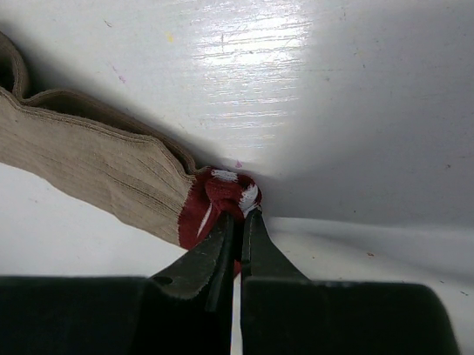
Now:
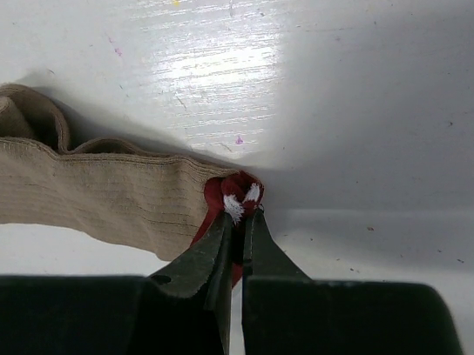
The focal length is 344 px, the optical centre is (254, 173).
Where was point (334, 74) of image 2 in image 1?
[326, 110]
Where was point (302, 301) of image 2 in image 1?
on the gripper
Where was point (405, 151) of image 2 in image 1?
[402, 187]
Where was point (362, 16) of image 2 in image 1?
[352, 58]
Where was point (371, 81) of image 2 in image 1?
[364, 119]
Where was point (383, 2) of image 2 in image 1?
[373, 45]
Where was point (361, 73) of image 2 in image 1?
[353, 111]
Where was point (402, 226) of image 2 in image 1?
[401, 255]
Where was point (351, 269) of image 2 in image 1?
hidden
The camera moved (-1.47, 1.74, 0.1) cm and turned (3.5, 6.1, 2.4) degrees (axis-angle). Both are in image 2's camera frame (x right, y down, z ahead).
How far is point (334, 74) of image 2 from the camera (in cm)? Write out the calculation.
Same point in image 1: (326, 110)
Lens distortion: small
Corrected for the turn = (326, 110) rotated by (-3.5, -6.1, -2.4) degrees = (286, 130)
Disparity in y = 130 - 74 = 56 px
Pixels from centre = 130 - 173 = -43 px
Depth = (focal length × move down - pixels from centre × move ahead) / disparity = (344 × 1.74 - (-43) × 0.1) / 56 = (598.56 - (-4.3)) / 56 = 602.86 / 56 = 10.8 cm
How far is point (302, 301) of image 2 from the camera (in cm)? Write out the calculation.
Same point in image 1: it moves with the camera, so can't triangulate
Depth ≈ 3.2 cm
